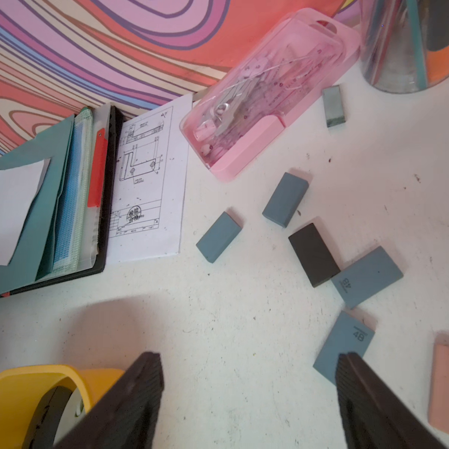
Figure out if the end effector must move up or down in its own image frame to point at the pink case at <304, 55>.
Up.

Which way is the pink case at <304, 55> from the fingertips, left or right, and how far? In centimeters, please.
Right: 5.2cm.

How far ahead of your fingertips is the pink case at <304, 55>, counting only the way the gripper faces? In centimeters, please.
26.1cm.

